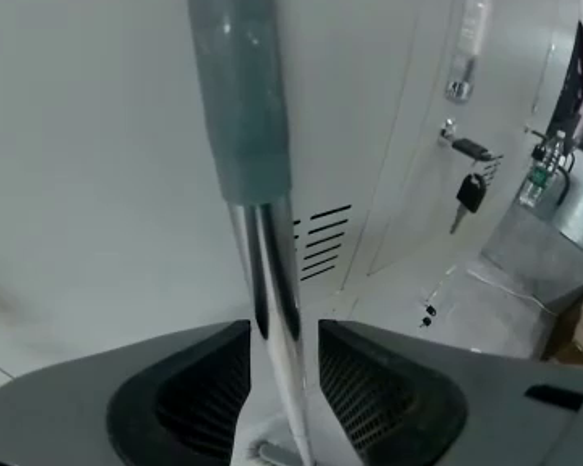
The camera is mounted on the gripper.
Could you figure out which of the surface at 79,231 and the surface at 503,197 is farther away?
The surface at 503,197, by depth.

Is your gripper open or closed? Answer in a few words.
Open, with a gap between the fingers

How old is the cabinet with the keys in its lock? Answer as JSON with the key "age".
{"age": "can't tell from the photo"}

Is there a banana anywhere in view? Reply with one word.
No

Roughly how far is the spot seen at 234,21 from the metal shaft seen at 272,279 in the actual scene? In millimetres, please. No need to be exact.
roughly 84 millimetres

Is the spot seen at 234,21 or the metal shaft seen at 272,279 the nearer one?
The spot seen at 234,21 is the nearer one.

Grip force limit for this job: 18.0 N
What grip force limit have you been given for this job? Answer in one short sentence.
The grip force limit is 18.0 N.

